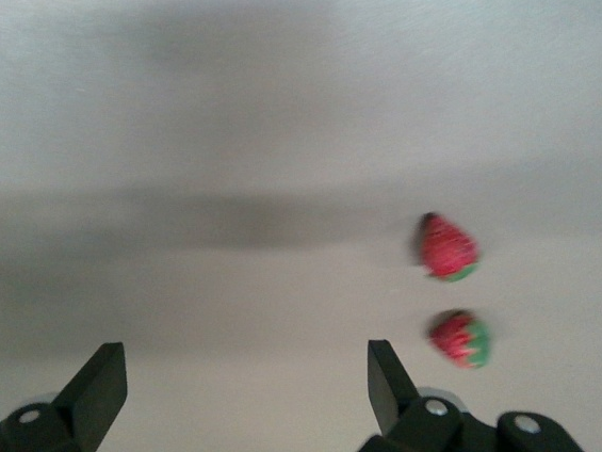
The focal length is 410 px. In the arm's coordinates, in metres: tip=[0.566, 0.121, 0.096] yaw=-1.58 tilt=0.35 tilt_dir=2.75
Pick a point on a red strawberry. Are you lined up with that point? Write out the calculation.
Red strawberry: pixel (450, 254)
Spot straight below the gripper: (276, 224)
Error right in the picture: about 0.098 m
Error up in the picture: about -0.001 m
Picture right, in the arm's axes = (cos(yaw), sin(yaw)) = (cos(-1.58), sin(-1.58)) = (-0.009, -1.000)
Picture up, in the arm's axes = (-sin(yaw), cos(yaw)) = (1.000, -0.009)
Move = error right * picture right + error up * picture up = 0.098 * (-0.009, -1.000) + (-0.001) * (1.000, -0.009) = (-0.002, -0.098) m
Goal = tip + move = (0.566, 0.121) + (-0.002, -0.098) = (0.564, 0.023) m
Distance to move = sqrt((-0.002)^2 + (-0.098)^2) = 0.098 m
Lined up (within 0.02 m)? 0.098 >= 0.02, so no
